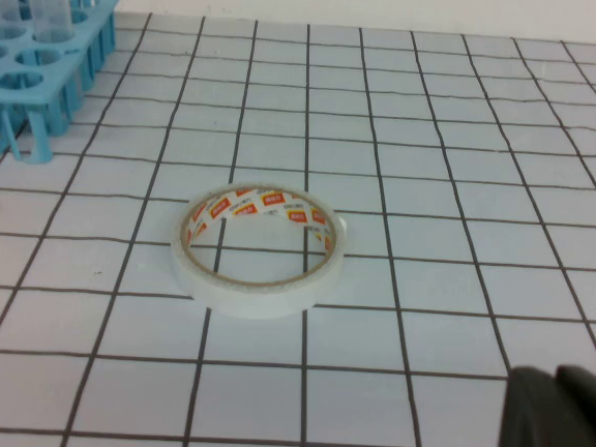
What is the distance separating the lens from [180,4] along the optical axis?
0.610m

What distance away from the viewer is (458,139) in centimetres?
47.7

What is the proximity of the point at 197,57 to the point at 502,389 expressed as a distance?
0.379m

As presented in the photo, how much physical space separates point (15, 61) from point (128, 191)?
0.111 meters

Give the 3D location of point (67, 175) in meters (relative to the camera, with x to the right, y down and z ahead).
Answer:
(-0.143, -0.030, 0.392)

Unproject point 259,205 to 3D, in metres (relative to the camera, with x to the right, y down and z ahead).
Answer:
(-0.024, -0.011, 0.387)

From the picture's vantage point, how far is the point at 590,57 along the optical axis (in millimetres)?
621

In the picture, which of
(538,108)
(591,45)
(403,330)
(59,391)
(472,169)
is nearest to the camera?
(59,391)

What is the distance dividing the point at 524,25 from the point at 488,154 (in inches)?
9.94

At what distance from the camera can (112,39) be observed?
524mm

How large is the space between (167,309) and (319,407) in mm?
91

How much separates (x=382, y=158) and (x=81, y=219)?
208mm

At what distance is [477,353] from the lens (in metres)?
0.312

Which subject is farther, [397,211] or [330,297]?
[397,211]

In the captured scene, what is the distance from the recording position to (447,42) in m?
0.615

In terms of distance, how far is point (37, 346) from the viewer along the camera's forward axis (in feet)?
0.944

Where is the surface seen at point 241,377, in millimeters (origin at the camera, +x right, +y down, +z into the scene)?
(-26, 70, 284)

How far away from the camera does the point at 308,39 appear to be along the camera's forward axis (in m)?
0.592

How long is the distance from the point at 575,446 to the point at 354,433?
19.5 centimetres

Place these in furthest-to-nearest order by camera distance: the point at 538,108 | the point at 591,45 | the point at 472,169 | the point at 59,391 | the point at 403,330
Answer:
the point at 591,45, the point at 538,108, the point at 472,169, the point at 403,330, the point at 59,391

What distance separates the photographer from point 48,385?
0.271 m

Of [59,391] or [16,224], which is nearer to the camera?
[59,391]

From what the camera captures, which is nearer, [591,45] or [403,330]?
[403,330]
